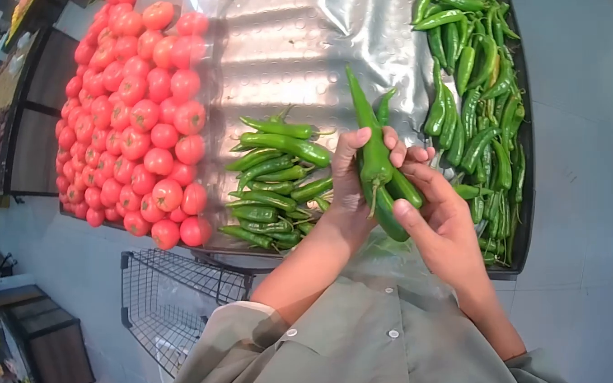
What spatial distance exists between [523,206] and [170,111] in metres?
0.804

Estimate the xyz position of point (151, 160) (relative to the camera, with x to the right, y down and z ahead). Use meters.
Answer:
(-0.328, -0.070, 0.518)

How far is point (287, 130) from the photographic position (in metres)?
0.509

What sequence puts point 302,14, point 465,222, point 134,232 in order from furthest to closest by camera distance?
point 134,232, point 302,14, point 465,222

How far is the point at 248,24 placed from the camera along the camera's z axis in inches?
18.79

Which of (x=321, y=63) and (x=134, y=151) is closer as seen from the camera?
(x=321, y=63)

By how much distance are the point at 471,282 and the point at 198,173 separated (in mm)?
566

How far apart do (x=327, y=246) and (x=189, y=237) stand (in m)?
0.400

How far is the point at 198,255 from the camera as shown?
1441mm

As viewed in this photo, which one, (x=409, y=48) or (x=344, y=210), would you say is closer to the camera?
(x=344, y=210)

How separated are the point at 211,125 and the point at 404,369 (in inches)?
22.57

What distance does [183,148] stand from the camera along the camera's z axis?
0.537 meters

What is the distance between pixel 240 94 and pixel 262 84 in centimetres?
5.2

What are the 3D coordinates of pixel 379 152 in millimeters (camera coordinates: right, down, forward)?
(74, -41, 277)

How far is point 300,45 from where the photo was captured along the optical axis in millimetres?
469

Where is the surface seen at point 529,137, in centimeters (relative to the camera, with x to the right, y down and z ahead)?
(49.7, -14.0, 47.7)

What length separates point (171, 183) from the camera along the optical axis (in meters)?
0.554

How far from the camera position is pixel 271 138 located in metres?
0.494

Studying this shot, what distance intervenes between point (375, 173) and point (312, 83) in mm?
302

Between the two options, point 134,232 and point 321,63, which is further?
point 134,232

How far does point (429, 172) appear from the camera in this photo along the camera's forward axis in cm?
27.7

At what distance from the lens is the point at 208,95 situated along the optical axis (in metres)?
0.544

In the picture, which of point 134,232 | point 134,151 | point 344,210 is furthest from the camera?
point 134,232
